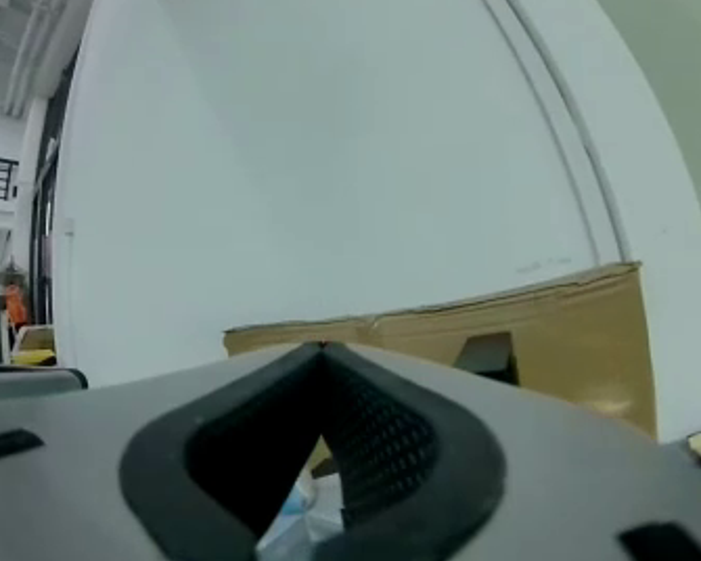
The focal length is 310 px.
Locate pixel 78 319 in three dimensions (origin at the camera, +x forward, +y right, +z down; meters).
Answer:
(1.211, -1.238, 0.249)

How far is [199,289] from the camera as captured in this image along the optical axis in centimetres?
65.3

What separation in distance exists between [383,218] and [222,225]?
35.3 cm

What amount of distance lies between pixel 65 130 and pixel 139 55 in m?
1.221

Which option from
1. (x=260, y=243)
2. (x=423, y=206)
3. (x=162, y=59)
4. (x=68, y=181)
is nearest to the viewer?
(x=423, y=206)

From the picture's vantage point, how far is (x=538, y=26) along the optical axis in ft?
0.867

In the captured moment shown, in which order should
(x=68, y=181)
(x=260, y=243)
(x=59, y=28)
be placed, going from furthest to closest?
1. (x=59, y=28)
2. (x=68, y=181)
3. (x=260, y=243)

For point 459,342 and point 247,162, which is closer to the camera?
point 459,342

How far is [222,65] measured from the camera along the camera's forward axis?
23.28 inches

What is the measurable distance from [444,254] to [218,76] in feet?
2.131

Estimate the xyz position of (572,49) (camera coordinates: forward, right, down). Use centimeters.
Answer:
(25.3, 25.9, -24.1)

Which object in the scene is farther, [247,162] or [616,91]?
[247,162]

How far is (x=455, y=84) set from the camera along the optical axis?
1.166ft

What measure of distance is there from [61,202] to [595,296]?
91.66 inches

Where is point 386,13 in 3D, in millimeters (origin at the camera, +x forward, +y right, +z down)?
(387, 65, -419)

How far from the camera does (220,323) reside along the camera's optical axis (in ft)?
2.030

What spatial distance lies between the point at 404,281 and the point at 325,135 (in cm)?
26.1

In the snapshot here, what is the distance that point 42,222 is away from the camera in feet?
10.390

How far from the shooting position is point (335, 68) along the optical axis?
44.2 centimetres

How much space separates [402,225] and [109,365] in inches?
45.77

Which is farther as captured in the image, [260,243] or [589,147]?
[260,243]

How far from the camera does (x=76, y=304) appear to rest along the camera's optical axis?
1222mm

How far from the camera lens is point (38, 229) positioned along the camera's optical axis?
326.2 centimetres
